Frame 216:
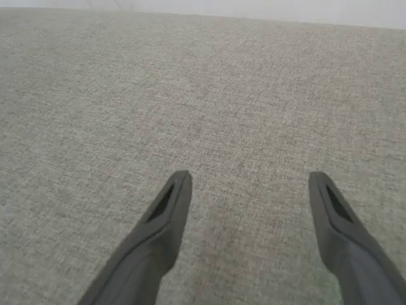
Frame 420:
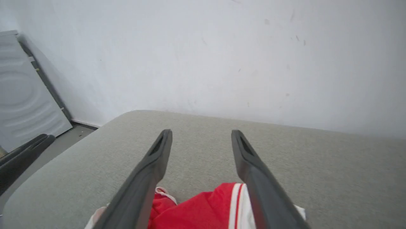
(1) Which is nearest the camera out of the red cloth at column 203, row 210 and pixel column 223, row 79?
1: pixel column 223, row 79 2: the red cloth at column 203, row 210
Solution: 2
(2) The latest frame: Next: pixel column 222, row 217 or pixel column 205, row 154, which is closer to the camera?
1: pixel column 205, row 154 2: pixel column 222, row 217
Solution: 2
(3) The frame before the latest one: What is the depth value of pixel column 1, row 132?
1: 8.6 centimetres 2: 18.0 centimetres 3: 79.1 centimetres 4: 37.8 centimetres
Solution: 2
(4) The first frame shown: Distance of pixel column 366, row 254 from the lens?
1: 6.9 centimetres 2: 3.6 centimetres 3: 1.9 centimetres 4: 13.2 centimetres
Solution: 1
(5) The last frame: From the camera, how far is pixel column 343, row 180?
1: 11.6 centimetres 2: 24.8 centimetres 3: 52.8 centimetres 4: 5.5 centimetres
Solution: 2
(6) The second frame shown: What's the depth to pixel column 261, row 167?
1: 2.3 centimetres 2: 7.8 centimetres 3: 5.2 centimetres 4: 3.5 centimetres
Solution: 2
